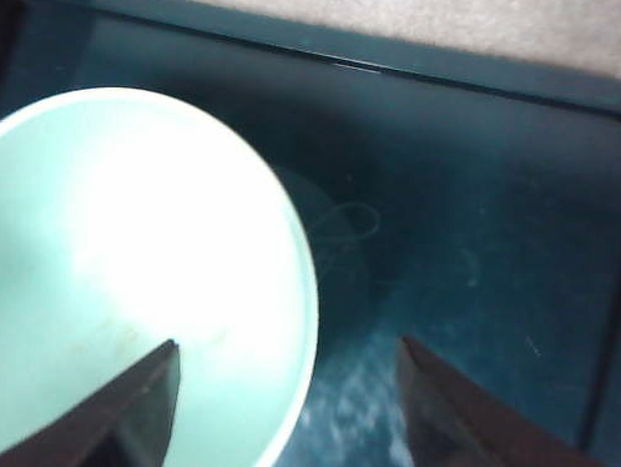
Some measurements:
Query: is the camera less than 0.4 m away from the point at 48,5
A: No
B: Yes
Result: B
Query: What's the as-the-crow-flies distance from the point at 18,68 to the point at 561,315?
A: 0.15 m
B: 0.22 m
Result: B
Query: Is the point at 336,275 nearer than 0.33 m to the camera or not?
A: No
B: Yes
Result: B
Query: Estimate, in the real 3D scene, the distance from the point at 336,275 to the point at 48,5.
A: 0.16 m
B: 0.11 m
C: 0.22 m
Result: A
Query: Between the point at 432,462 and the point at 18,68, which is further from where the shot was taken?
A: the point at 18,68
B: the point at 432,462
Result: A
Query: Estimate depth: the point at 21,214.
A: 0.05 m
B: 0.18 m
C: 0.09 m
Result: B
